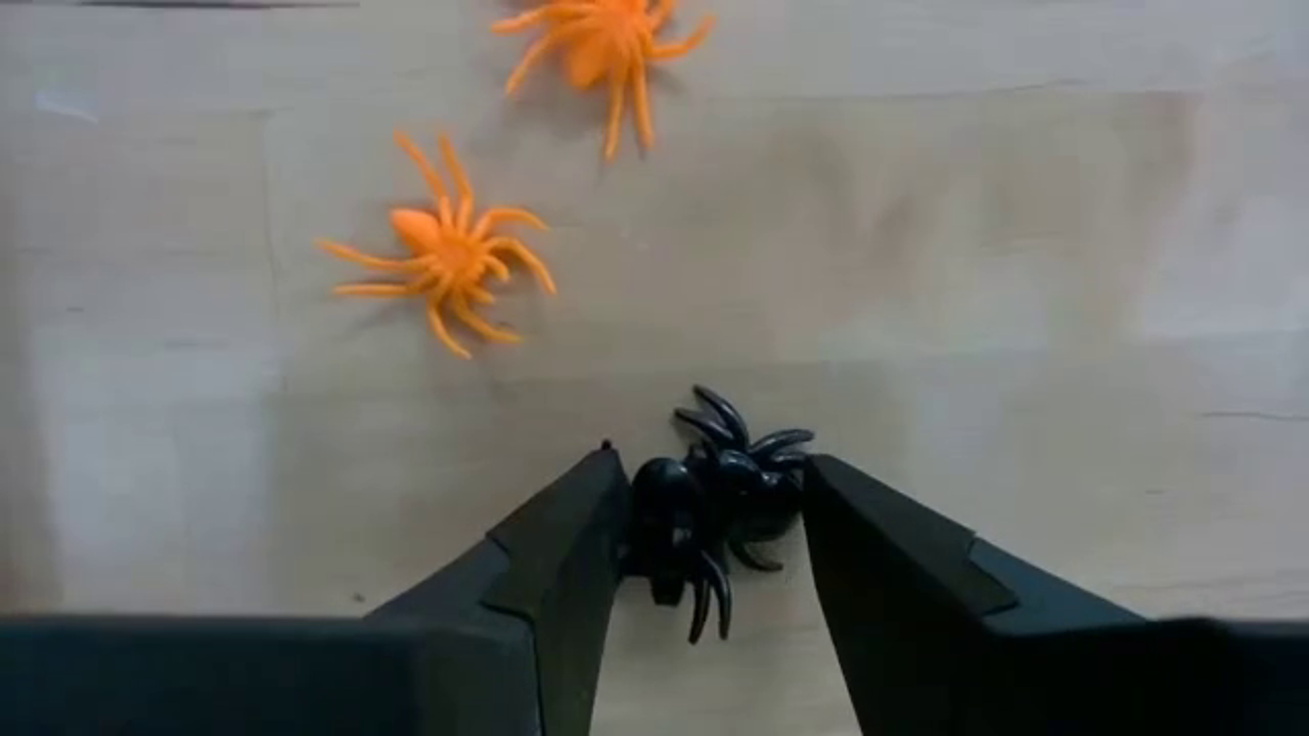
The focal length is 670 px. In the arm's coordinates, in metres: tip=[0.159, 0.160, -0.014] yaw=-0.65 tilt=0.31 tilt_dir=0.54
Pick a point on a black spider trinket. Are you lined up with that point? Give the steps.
Black spider trinket: pixel (720, 497)
Going straight down, the gripper lands at: (719, 488)
Error right in the picture ~ -0.001 m
Error up in the picture ~ 0.000 m
Picture right, in the arm's axes = (cos(yaw), sin(yaw)) = (cos(-0.65), sin(-0.65)) = (0.796, -0.605)
Picture up, in the arm's axes = (-sin(yaw), cos(yaw)) = (0.605, 0.796)
Move = error right * picture right + error up * picture up = -0.001 * (0.796, -0.605) + 0.000 * (0.605, 0.796) = (-0.001, 0.001) m
Goal = tip + move = (0.159, 0.160) + (-0.001, 0.001) = (0.158, 0.161) m
Length of the move = sqrt((-0.001)**2 + 0.001**2) = 0.001 m
Lined up (within 0.02 m)? 0.001 < 0.02, so yes
